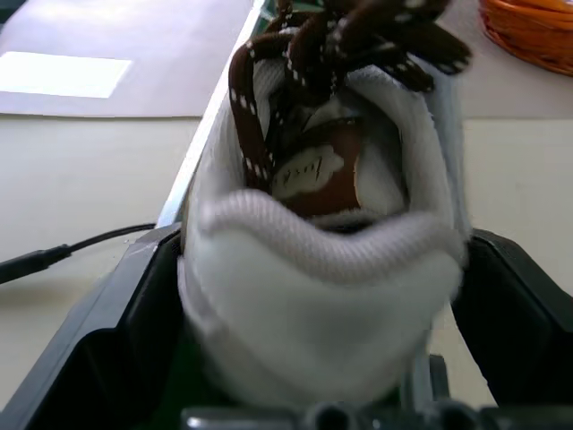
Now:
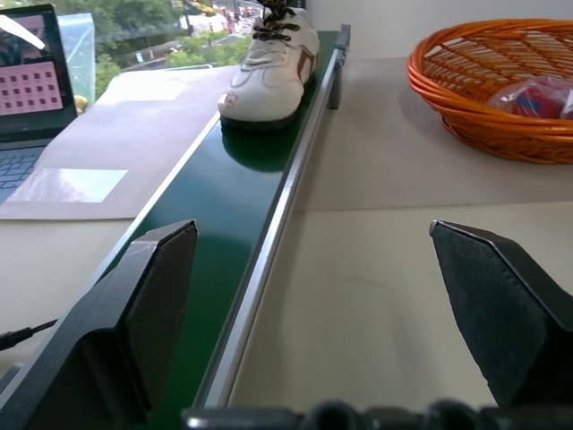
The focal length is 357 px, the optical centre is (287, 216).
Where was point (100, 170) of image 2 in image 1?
[94, 59]
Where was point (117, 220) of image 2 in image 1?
[138, 120]
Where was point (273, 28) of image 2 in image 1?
out of view
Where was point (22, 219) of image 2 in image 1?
[0, 114]
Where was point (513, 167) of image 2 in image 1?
[569, 83]
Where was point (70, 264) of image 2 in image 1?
[88, 171]
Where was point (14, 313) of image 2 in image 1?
[32, 230]
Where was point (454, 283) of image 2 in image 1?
on the gripper
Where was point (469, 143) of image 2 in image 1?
[521, 56]
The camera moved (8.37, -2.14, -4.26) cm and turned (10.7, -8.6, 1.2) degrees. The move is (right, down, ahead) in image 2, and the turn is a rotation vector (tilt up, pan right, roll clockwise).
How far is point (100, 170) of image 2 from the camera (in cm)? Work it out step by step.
In image 1: (94, 59)
Lens distortion: small
With the camera's turn undone = (94, 59) rotated by (-10.7, 8.6, -1.2) degrees = (165, 144)
Parallax in x = 165 - 100 = 65 px
Pixels from centre = 165 - 287 = -122 px
Depth = (focal length · move right - pixels from centre · move ahead) / parallax = (357 · 8.37 - (-122) · (-4.26)) / 65 = (2988.09 - 519.72) / 65 = 2468.37 / 65 = 38.0 cm
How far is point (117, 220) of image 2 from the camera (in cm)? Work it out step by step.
In image 1: (138, 120)
Lens distortion: small
With the camera's turn undone = (138, 120) rotated by (-10.7, 8.6, -1.2) degrees = (200, 194)
Parallax in x = 200 - 117 = 83 px
Pixels from centre = 200 - 287 = -87 px
Depth = (focal length · move right - pixels from centre · move ahead) / parallax = (357 · 8.37 - (-87) · (-4.26)) / 83 = (2988.09 - 370.62) / 83 = 2617.47 / 83 = 31.5 cm
